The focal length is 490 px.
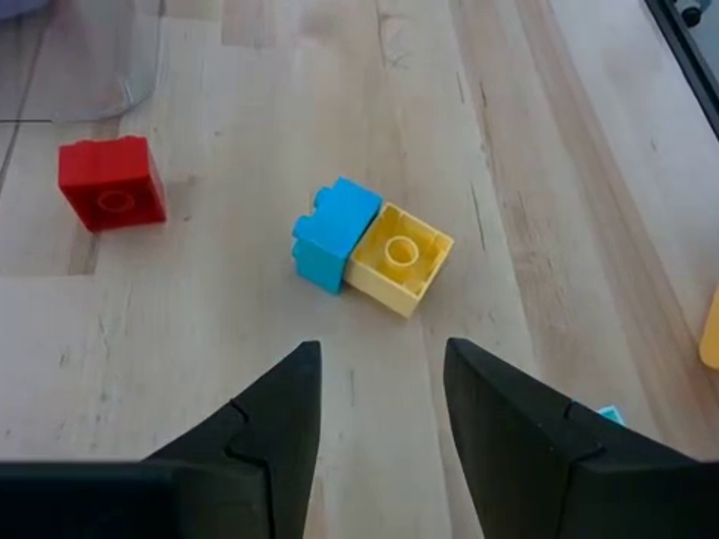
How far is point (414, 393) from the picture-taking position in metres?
0.187

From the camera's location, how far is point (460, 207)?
23.0cm

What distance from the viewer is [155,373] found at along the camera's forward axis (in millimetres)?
175

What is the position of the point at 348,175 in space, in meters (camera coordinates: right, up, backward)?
(-0.006, 0.044, -0.229)

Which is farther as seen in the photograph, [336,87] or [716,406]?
[336,87]

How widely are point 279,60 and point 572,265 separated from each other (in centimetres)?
18.1

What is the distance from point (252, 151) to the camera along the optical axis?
22.7cm

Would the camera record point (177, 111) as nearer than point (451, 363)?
No

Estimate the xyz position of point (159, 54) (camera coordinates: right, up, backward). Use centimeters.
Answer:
(-10.3, 11.1, -24.6)

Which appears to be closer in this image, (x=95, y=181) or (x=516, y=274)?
(x=95, y=181)

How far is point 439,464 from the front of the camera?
17.6cm

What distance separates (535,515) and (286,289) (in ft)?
0.474

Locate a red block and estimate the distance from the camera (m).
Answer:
[110, 183], 0.175 m

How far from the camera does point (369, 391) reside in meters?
0.184

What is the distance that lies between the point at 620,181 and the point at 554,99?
0.196 feet

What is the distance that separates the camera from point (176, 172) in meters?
0.216

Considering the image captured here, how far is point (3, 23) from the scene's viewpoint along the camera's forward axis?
0.239 m

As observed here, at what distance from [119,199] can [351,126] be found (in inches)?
4.55
